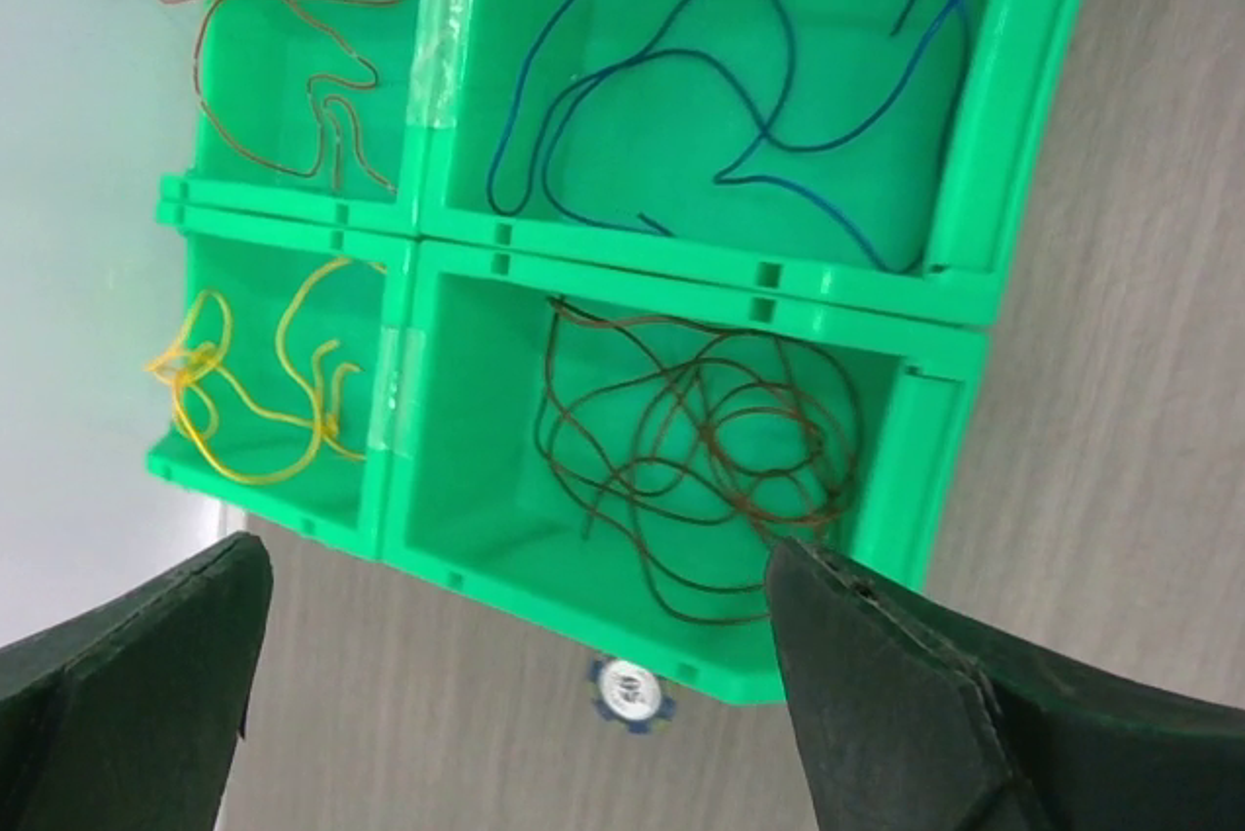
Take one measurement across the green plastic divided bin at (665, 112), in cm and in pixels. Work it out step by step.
Real size ≈ 18.0 cm
Edges: (450, 94), (1035, 154)
Apparent size = √((1035 − 450)² + (154 − 94)²) = 588 px
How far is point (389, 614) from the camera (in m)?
0.426
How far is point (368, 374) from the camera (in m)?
0.407
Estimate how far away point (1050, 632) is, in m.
0.280
